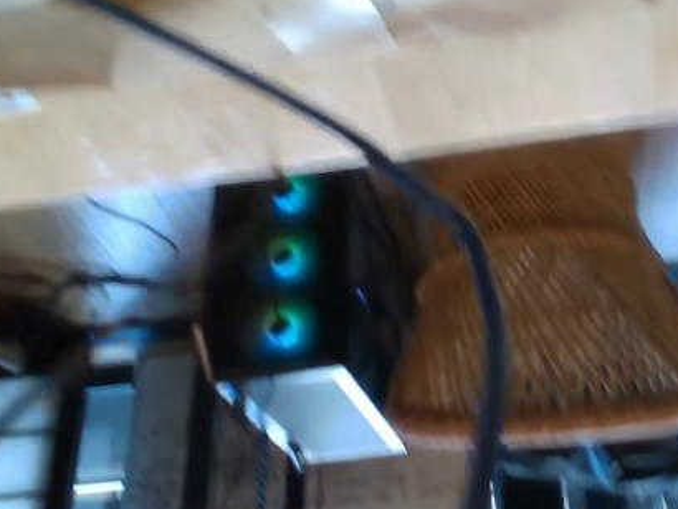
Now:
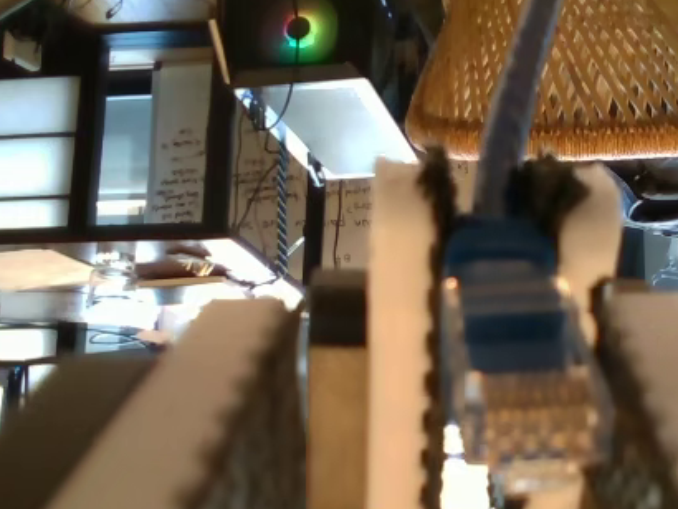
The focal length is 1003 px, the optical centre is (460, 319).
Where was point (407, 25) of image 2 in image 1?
[382, 310]
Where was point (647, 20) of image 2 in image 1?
[610, 308]
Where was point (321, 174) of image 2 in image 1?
[302, 457]
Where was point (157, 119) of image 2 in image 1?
[138, 412]
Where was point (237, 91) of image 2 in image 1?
[218, 385]
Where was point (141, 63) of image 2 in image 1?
[124, 358]
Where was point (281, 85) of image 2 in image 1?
[262, 376]
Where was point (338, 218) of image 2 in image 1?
[319, 497]
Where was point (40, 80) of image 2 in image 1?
[22, 379]
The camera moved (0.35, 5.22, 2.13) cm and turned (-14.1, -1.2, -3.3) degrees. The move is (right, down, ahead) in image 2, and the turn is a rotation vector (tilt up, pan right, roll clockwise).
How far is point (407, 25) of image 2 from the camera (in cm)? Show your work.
Match in image 1: (382, 310)
Lens distortion: small
With the camera's turn undone = (382, 310) rotated by (14.1, 1.2, 3.3) degrees = (409, 54)
Shift in y = 54 - 25 = 29 px
Pixels from centre = 54 - 319 = -265 px
Depth = (focal length · move down - pixels from centre · move ahead) / shift = (1003 · 5.22 - (-265) · 2.13) / 29 = (5235.66 - (-564.45)) / 29 = 5800.11 / 29 = 200.0 cm
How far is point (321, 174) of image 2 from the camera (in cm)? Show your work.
Match in image 1: (302, 457)
Lens distortion: small
With the camera's turn undone = (302, 457) rotated by (14.1, 1.2, 3.3) degrees = (323, 200)
Shift in y = 200 - 174 = 26 px
Pixels from centre = 200 - 319 = -119 px
Depth = (focal length · move down - pixels from centre · move ahead) / shift = (1003 · 5.22 - (-119) · 2.13) / 26 = (5235.66 - (-253.47)) / 26 = 5489.13 / 26 = 211.1 cm
